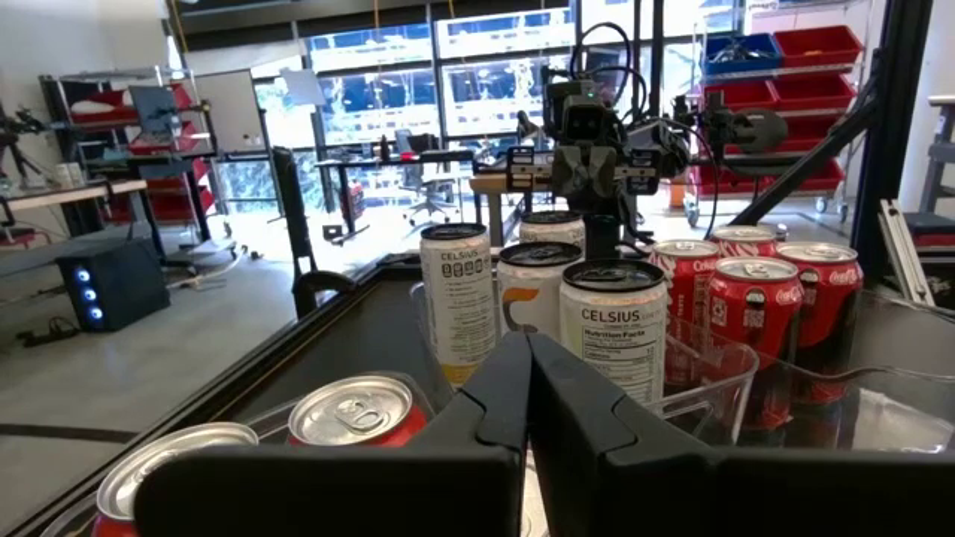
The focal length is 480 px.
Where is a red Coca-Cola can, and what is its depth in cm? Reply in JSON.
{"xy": [360, 410], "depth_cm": 24.3}
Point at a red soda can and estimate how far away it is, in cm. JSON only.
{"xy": [743, 240], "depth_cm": 43.0}
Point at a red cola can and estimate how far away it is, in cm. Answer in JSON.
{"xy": [830, 270], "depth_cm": 37.8}
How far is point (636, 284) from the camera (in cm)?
28.5
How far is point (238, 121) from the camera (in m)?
3.58
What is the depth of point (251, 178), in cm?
411.2
